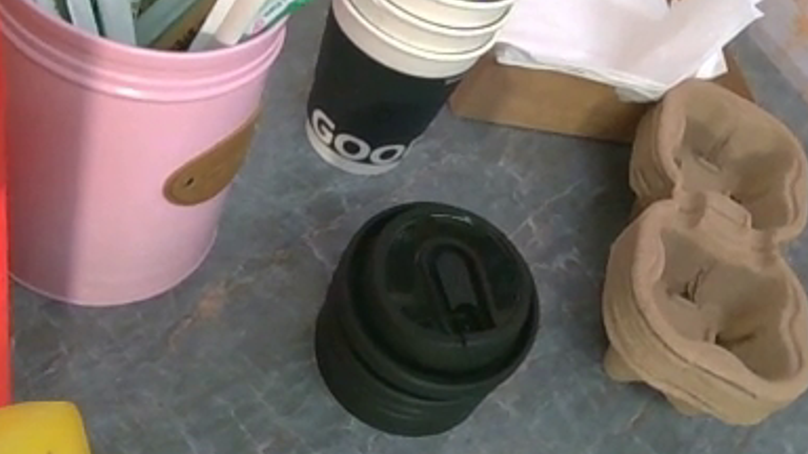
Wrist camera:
how far ahead along the gripper direction is the pink cup
Give it in cm.
Answer:
Counting only the direction the gripper points, the pink cup is ahead of the jaw tips by 18.5 centimeters.
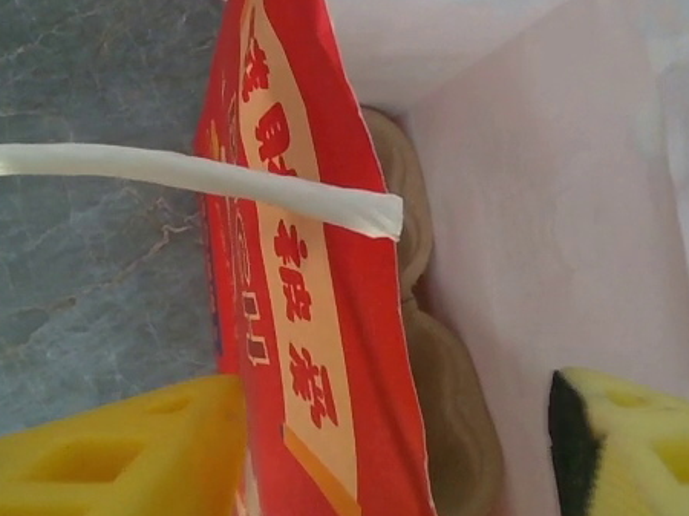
how far ahead along the gripper direction is the red bag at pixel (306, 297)
Give it in cm.
Answer:
Counting only the direction the gripper points, the red bag is ahead of the jaw tips by 1.2 centimeters.
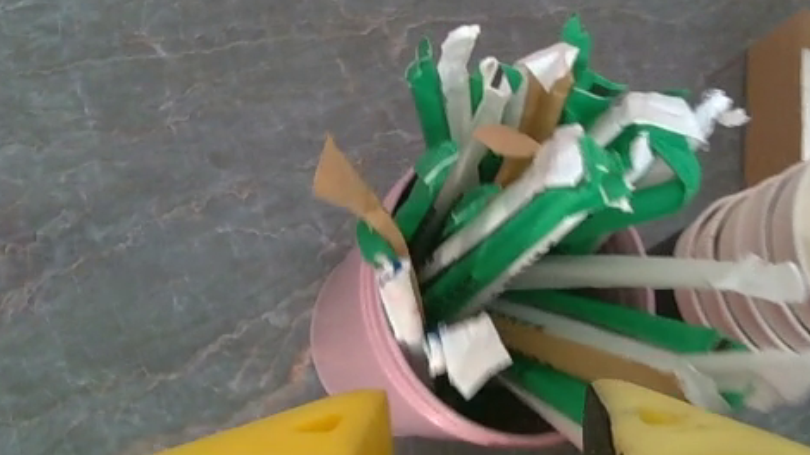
how far ahead along the gripper direction is the pink cup at pixel (364, 333)
Give it in cm.
Answer:
Counting only the direction the gripper points, the pink cup at pixel (364, 333) is ahead of the jaw tips by 11.4 centimeters.
